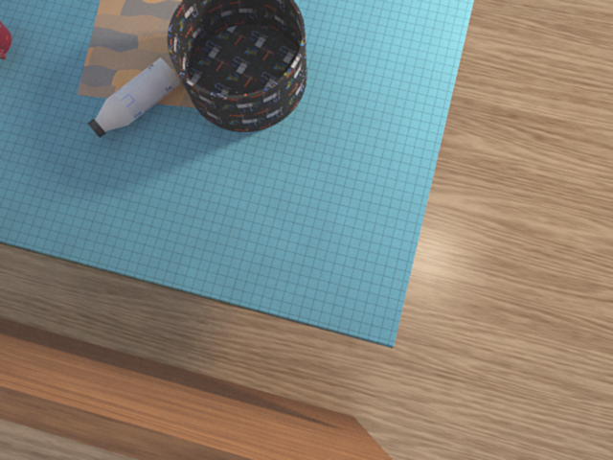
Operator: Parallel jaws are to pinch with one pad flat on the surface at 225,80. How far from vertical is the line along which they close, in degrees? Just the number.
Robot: 0
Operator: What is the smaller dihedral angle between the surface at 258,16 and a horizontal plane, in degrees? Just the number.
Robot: 89
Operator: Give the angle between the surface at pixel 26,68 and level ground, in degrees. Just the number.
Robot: 0
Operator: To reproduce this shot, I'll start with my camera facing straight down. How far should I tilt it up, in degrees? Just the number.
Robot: 14
